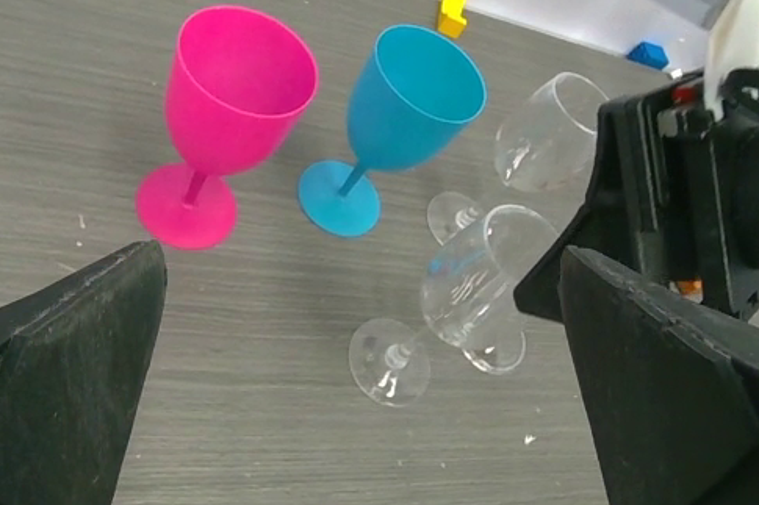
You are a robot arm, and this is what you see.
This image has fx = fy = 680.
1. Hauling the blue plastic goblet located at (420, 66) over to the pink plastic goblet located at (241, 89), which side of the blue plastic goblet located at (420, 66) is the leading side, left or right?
Left.
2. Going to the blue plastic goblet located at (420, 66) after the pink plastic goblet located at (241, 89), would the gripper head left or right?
Right.
